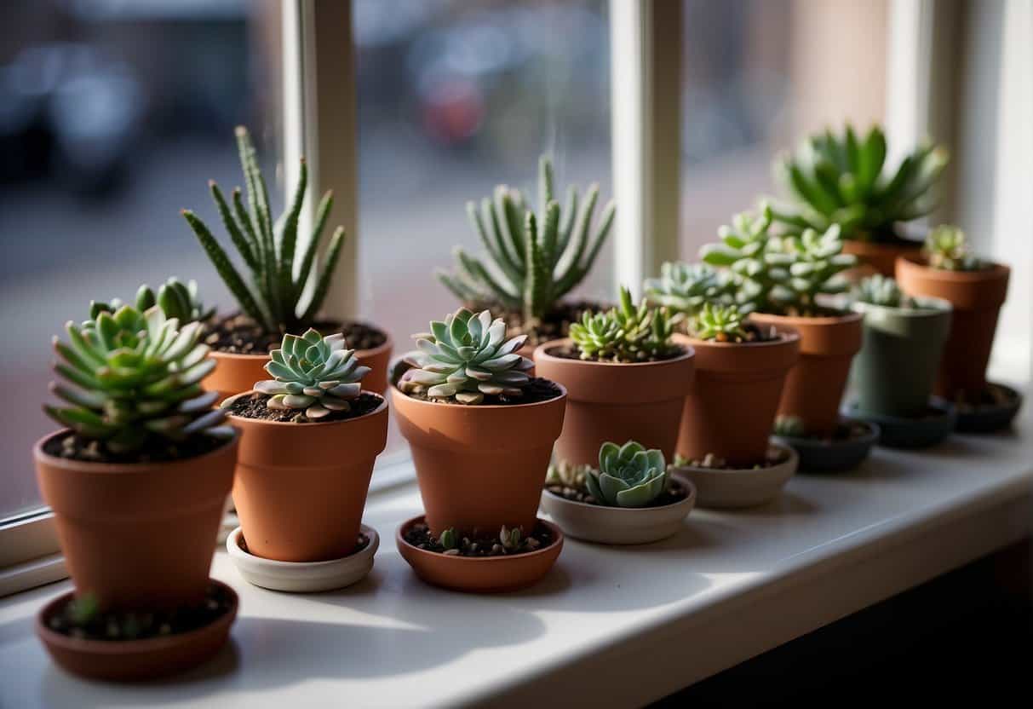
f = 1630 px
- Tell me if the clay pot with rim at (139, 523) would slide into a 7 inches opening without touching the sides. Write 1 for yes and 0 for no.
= 1
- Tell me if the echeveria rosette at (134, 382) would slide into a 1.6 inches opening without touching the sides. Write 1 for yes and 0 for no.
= 0
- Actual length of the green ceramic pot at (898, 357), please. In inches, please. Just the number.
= 3.8
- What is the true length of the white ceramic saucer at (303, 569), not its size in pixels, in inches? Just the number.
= 3.2
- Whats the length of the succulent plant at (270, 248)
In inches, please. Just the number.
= 5.5
